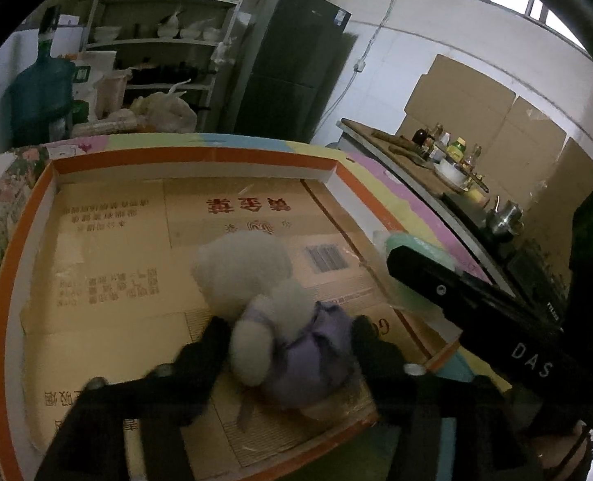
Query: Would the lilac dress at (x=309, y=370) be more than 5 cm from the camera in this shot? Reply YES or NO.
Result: YES
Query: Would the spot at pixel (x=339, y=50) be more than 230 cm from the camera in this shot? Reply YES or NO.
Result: NO
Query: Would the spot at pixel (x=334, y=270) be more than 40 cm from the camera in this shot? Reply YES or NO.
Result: NO
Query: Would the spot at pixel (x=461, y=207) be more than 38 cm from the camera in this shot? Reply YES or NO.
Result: YES
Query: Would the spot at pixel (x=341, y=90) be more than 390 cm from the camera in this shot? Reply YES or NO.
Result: NO
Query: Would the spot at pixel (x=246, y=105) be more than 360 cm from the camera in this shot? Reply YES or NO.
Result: NO
